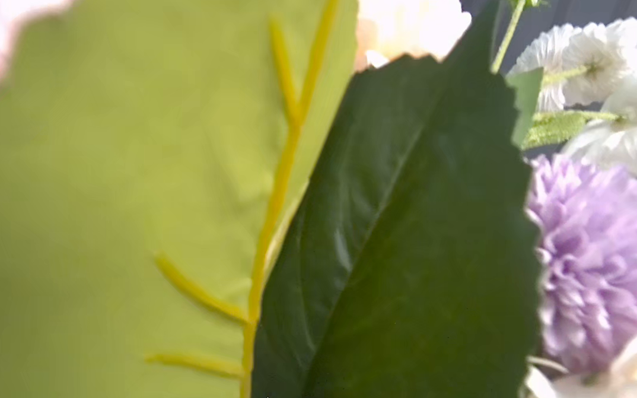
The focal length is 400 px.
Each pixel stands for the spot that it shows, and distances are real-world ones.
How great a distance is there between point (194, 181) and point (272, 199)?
14 millimetres

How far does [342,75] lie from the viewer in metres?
0.072

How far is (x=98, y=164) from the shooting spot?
5.7 centimetres

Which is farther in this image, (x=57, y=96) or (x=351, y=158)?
(x=351, y=158)

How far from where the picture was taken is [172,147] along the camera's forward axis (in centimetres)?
6.0

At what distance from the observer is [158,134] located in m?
0.059

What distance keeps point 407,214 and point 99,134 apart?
0.053 meters

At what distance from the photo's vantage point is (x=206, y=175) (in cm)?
6.4

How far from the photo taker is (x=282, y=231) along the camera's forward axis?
76mm

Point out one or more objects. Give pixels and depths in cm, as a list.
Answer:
- big leaf [128, 193]: 5.9 cm

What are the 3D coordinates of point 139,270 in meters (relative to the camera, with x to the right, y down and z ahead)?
(-0.029, 0.011, 0.062)

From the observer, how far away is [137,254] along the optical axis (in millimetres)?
62

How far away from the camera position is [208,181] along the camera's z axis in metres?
0.064

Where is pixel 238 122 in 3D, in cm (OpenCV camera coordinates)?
(-1.3, -1.1, 6.4)

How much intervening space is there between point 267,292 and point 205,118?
0.038m

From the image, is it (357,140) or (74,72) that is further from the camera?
(357,140)

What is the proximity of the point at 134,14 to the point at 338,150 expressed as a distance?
41 mm
